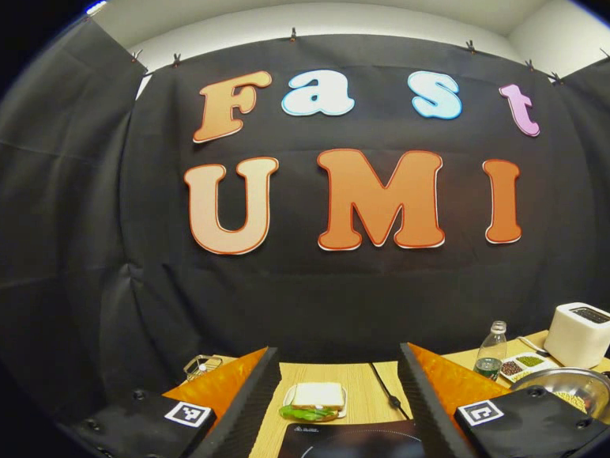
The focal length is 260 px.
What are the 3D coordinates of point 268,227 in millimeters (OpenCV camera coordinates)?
(-110, -6, 748)

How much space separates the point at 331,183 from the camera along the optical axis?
2.378 ft

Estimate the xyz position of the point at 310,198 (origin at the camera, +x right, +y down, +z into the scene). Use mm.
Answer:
(17, -103, 739)

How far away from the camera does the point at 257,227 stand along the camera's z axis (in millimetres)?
753

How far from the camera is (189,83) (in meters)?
0.873

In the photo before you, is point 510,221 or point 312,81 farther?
point 312,81

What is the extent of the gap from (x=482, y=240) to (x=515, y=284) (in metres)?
0.245

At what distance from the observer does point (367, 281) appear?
69.2cm

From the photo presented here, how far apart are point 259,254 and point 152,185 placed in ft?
1.730

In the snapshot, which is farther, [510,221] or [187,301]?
[187,301]

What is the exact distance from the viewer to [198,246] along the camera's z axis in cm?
79.0

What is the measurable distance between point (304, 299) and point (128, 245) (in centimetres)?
67.3

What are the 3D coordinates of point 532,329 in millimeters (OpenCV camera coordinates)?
(874, 442, 601)

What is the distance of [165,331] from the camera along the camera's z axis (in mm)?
768

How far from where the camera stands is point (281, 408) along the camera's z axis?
0.400 meters

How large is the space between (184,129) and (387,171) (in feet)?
2.548

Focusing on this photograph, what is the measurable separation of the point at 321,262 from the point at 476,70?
45.41 inches

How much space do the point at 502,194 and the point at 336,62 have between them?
0.850 meters

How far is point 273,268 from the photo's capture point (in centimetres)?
73.9

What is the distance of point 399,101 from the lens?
2.428 ft
